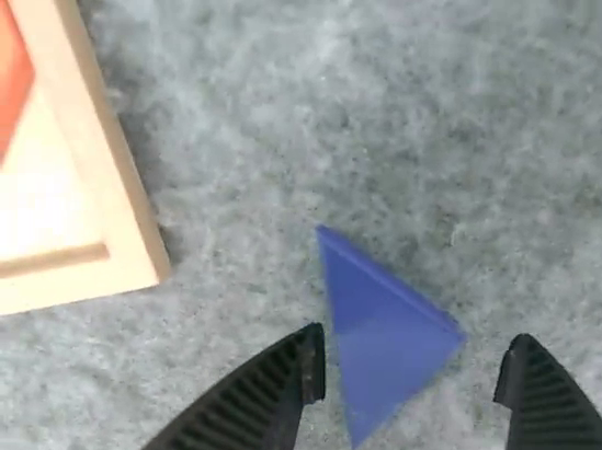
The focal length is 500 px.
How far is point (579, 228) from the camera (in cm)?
13.5
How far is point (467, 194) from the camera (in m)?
0.131
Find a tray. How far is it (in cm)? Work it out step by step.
Location: (104, 153)
Edge pixels: (85, 30), (85, 299)
Span in pixels = 299 - 30 = 269 px
Physical span: about 6.7 cm
Distance from the camera = focal length * physical span / span in pixels = 500 * 6.7 / 269 = 12.5 cm
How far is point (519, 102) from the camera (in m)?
0.123
